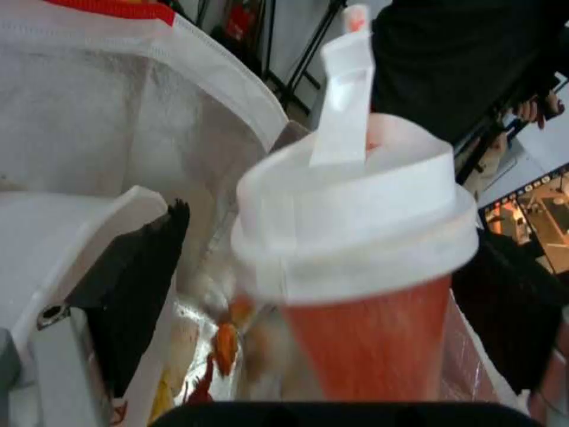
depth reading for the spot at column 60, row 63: 18 cm
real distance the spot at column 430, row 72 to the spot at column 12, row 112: 72 cm
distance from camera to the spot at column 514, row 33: 57 cm
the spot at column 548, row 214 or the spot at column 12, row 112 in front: The spot at column 12, row 112
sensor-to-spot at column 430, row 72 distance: 65 cm
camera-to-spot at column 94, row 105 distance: 21 cm
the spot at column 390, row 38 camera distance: 68 cm
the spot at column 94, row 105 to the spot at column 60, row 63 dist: 3 cm
